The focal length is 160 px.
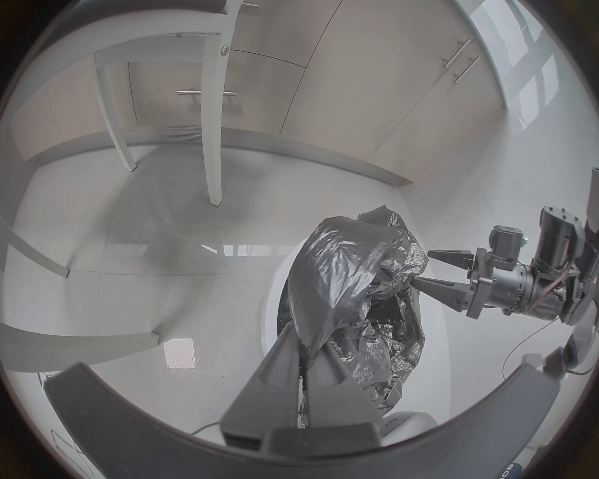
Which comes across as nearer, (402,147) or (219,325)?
(219,325)

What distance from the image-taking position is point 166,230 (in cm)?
33.7

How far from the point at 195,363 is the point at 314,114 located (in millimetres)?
705

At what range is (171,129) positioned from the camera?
1.272 ft

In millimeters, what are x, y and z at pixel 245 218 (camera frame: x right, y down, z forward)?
(-150, -60, 437)

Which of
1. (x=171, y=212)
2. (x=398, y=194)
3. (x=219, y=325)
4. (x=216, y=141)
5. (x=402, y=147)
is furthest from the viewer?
(x=398, y=194)

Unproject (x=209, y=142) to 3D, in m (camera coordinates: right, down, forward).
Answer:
(-0.167, -0.180, 0.246)

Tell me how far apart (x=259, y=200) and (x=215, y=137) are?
0.809ft

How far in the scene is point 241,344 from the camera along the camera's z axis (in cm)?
30.2

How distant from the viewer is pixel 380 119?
1.427ft

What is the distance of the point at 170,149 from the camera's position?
423 millimetres

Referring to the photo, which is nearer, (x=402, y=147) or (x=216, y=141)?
(x=216, y=141)

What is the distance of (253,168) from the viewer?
1.710 ft

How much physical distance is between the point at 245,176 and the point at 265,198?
107mm

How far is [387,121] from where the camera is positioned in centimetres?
43.8

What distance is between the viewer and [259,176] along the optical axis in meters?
0.52

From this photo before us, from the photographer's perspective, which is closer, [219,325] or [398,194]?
[219,325]

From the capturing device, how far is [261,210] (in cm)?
46.7

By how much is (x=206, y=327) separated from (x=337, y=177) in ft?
2.31

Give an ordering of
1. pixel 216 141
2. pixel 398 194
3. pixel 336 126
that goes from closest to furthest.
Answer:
pixel 216 141 → pixel 336 126 → pixel 398 194

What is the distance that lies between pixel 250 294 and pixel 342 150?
0.58 m

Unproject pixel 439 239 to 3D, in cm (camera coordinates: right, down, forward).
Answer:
(71.8, -0.2, 67.3)

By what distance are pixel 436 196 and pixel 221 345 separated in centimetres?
105.6
